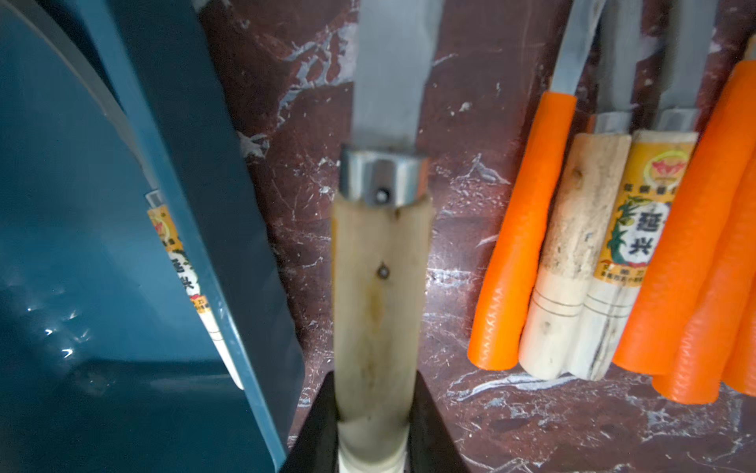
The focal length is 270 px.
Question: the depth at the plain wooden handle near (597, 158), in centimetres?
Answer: 11.7

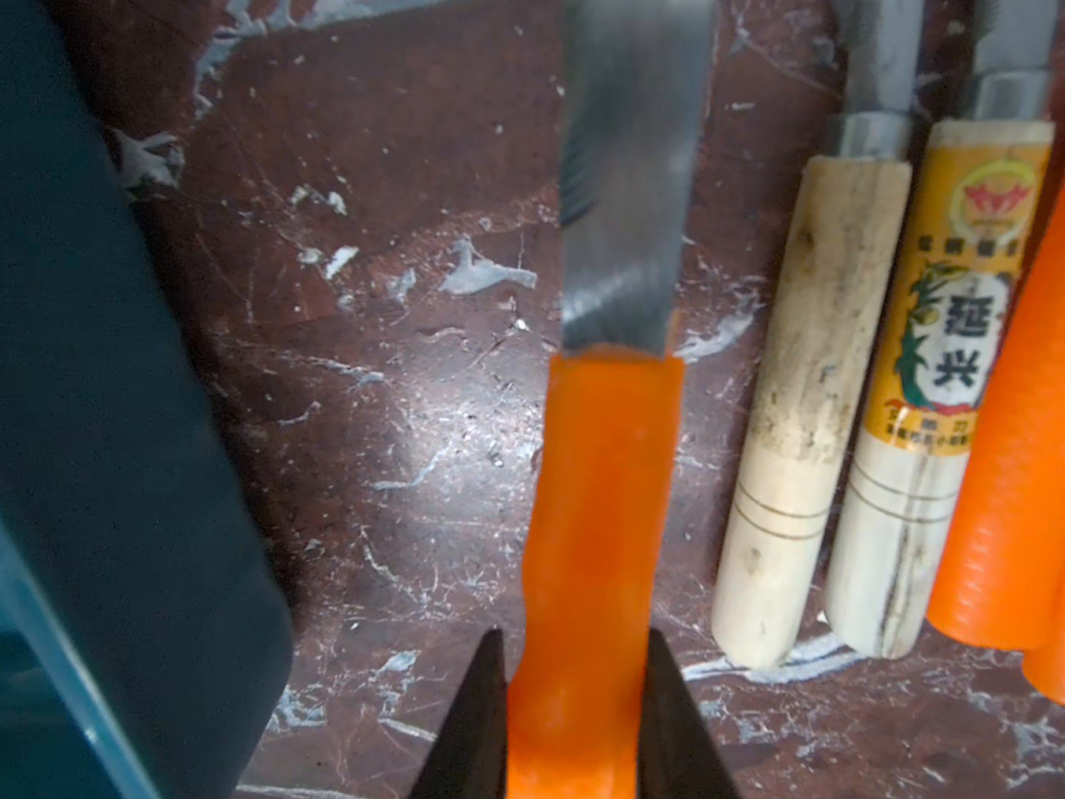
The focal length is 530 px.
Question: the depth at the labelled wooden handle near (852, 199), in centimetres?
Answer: 10.9

